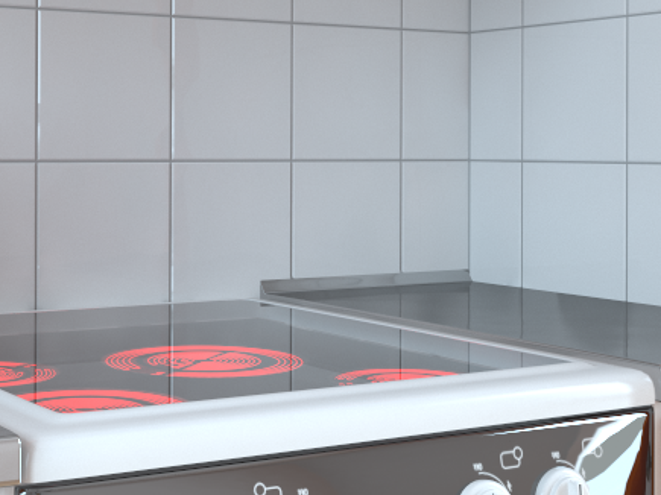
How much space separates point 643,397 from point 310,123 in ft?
2.38

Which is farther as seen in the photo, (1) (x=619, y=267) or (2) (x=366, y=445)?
(1) (x=619, y=267)

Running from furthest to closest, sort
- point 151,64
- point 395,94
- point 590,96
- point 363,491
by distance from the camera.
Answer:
1. point 395,94
2. point 590,96
3. point 151,64
4. point 363,491

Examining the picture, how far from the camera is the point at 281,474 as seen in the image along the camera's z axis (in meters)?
1.03

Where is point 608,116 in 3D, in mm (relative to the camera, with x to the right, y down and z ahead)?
(356, -171, 1781)

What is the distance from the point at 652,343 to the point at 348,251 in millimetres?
579

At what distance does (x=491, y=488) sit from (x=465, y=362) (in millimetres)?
165

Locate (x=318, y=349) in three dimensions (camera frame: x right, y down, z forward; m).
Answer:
(-0.01, 0.10, 1.32)

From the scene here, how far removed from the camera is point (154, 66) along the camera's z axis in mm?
1693

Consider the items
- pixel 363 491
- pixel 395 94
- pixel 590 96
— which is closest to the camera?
pixel 363 491

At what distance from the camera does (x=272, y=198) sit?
1.81 metres

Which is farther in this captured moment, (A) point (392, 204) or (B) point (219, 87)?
(A) point (392, 204)

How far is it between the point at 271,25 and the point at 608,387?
770 mm

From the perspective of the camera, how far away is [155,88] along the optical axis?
5.56ft

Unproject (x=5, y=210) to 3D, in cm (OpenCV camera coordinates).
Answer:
(-39, -4, 159)

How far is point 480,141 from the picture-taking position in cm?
198

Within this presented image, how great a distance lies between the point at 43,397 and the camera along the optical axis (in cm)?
105

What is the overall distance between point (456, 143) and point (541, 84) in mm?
172

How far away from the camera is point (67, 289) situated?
5.39ft

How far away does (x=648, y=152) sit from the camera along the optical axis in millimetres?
1732

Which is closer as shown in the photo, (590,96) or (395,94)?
(590,96)

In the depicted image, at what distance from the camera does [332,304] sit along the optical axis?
1688 mm

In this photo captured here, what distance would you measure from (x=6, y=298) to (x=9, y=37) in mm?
315
